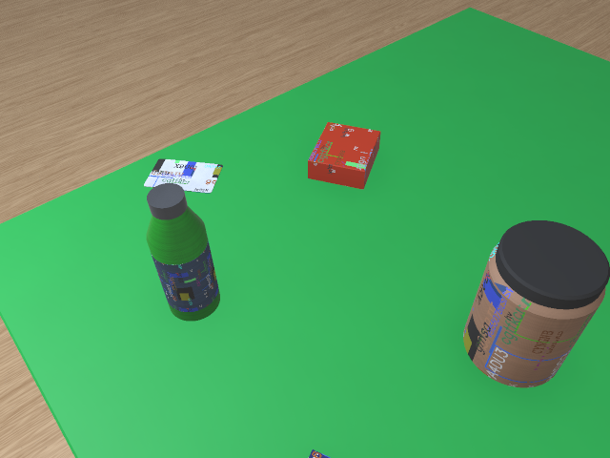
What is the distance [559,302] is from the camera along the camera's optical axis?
0.368 metres

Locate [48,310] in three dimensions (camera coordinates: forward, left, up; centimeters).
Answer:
(52.0, 25.2, -8.0)

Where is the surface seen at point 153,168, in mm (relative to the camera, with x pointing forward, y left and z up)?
(669, 190, 76)

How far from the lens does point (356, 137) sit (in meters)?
0.658

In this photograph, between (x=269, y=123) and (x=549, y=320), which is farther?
(x=269, y=123)

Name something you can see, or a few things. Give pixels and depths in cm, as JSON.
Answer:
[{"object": "bottle", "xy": [181, 254], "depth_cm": 44.1}, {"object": "jar", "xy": [535, 301], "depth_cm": 37.6}]

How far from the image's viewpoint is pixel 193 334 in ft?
1.634

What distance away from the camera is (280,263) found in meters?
0.556

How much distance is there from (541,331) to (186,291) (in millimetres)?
294

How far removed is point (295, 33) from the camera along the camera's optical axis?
2.579 meters

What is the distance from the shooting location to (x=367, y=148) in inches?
25.33

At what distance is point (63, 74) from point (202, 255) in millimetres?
2242

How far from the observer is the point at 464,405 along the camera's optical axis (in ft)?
1.459

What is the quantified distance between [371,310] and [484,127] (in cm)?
34.7

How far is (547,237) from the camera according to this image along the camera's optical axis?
1.323ft

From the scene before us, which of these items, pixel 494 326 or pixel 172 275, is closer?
pixel 494 326

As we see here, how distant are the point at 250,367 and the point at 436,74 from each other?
556 mm

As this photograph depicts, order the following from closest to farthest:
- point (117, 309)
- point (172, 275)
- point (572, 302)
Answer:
point (572, 302), point (172, 275), point (117, 309)
